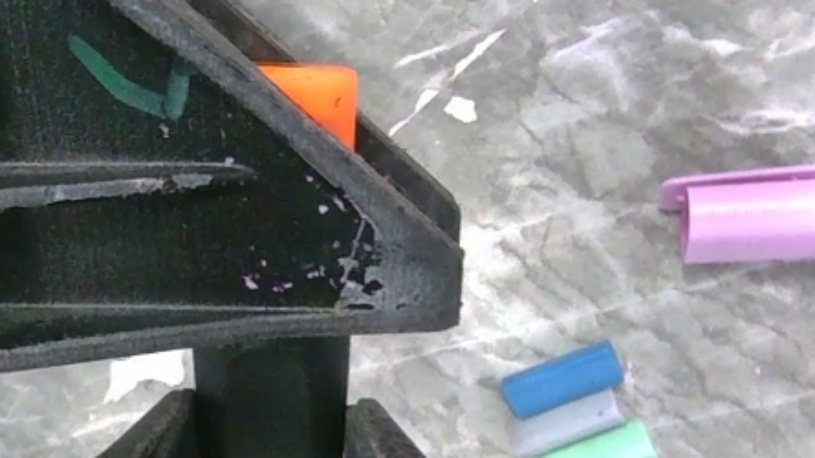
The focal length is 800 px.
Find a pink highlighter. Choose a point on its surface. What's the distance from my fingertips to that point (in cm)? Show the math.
Where the fingertips would meet: at (274, 415), depth ~ 14.9 cm
Pink highlighter: at (795, 213), depth ~ 17.9 cm
Forward = object depth - fingertip depth = 17.9 - 14.9 = 3.0 cm
Right of the fingertips ~ 11.7 cm
Down from the fingertips ~ -4.2 cm
Straight-line distance = sqrt(forward**2 + right**2 + down**2) = sqrt(3.0**2 + 11.7**2 + (-4.2)**2) = 12.8 cm
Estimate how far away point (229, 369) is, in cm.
13.0
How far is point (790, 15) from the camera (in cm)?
19.2
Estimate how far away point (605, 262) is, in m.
0.214
